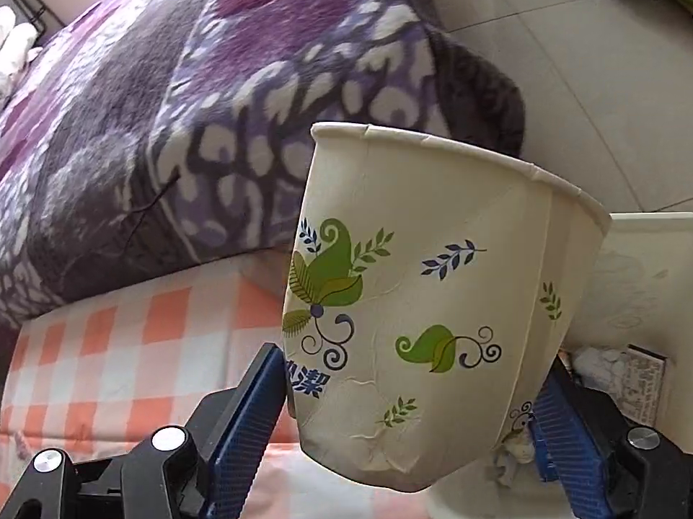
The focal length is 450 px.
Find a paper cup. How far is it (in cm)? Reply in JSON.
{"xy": [443, 262], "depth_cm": 8.4}
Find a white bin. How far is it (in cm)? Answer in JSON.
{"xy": [671, 285], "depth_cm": 33.9}
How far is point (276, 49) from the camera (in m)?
0.381
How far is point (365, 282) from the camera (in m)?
0.087
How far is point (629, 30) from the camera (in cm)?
77.3
